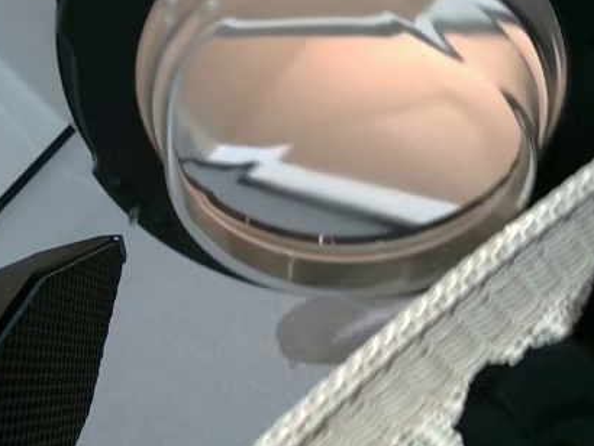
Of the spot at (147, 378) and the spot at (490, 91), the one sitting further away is the spot at (147, 378).
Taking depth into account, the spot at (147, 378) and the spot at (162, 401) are 6 cm apart.
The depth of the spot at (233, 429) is 80 cm.
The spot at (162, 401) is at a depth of 89 cm.
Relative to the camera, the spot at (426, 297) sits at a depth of 33 cm.
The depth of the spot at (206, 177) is 37 cm.
